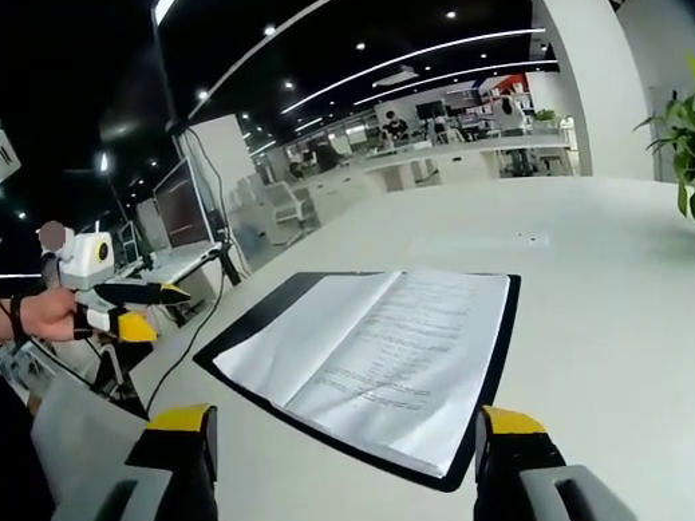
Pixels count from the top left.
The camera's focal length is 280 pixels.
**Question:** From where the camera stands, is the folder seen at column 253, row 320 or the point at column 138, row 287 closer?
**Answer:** The point at column 138, row 287

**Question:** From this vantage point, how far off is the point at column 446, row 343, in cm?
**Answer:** 29cm

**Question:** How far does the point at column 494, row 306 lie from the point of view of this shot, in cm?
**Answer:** 32cm

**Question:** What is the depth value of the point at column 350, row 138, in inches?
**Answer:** 207in

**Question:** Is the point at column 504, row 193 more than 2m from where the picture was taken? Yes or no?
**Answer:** No

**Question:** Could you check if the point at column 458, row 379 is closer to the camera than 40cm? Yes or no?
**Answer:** Yes

